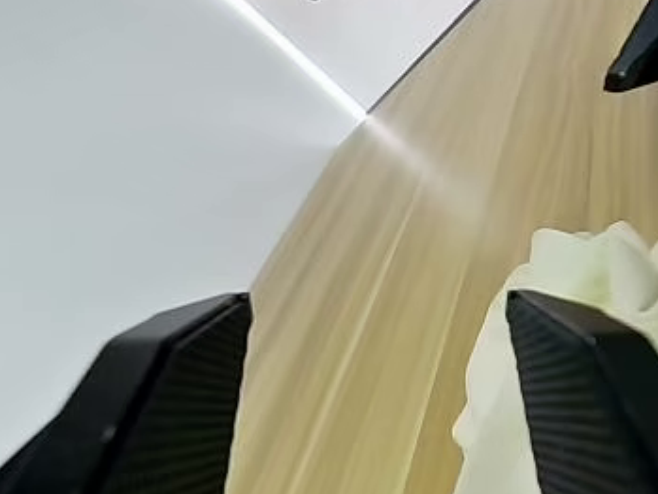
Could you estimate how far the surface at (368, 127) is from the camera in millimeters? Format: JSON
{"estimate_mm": 920}
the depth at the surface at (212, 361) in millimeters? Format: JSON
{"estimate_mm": 84}
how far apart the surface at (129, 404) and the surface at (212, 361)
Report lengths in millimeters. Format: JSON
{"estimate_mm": 20}
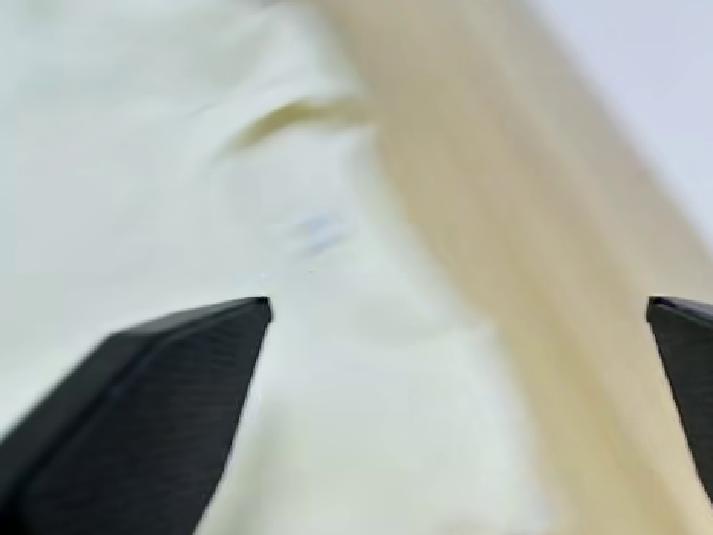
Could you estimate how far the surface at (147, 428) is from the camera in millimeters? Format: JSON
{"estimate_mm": 67}
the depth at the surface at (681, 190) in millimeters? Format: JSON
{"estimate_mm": 479}
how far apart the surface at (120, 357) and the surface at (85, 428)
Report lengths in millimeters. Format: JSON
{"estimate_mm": 11}
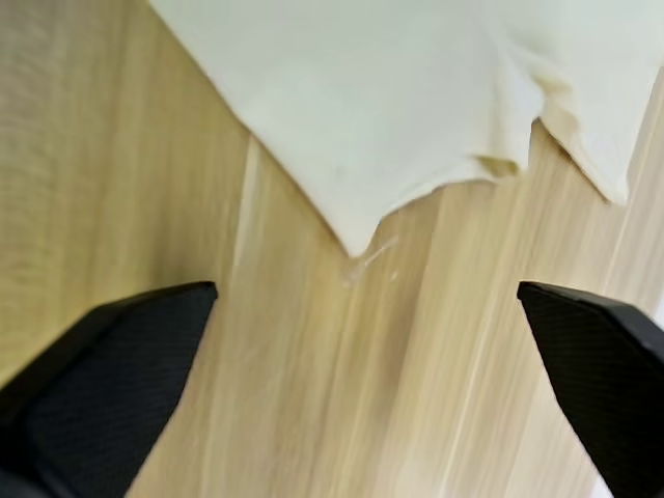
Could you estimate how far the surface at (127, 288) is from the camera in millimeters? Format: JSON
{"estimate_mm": 97}
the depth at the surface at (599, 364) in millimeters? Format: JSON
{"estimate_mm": 65}
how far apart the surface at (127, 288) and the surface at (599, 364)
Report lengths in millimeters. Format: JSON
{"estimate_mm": 124}
